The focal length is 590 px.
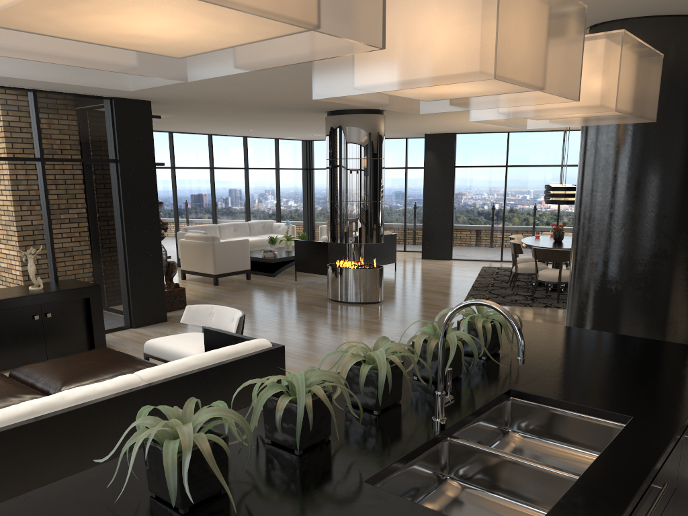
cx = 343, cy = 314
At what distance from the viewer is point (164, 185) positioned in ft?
39.5

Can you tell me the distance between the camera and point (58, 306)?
602 cm

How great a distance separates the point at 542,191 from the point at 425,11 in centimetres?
1191

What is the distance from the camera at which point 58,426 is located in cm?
282

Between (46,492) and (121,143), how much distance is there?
20.5 ft

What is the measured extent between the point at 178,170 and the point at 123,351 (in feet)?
22.2

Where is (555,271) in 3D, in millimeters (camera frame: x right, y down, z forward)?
(3166, -643, 8859)

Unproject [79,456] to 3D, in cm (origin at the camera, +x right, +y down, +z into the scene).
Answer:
(-130, 70, 292)

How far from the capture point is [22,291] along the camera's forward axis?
587 centimetres

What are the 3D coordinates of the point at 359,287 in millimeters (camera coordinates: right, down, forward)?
(221, -404, 8668)

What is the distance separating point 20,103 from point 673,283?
20.5 feet

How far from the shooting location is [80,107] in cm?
661

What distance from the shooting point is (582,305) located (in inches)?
156

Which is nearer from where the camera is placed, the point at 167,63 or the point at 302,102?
the point at 167,63

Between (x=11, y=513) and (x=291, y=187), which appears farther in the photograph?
(x=291, y=187)

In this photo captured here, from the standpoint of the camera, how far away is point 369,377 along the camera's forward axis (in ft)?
6.41

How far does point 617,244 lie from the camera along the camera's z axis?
3771 mm

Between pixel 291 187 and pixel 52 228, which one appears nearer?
pixel 52 228

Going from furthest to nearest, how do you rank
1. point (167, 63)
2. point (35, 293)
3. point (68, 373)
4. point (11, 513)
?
point (35, 293), point (68, 373), point (11, 513), point (167, 63)

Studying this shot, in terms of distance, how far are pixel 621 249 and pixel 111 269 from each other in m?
5.69

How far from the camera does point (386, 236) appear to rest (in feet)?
37.2

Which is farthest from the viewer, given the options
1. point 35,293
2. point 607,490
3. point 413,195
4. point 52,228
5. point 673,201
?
point 413,195

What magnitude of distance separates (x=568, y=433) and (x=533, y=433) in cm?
13
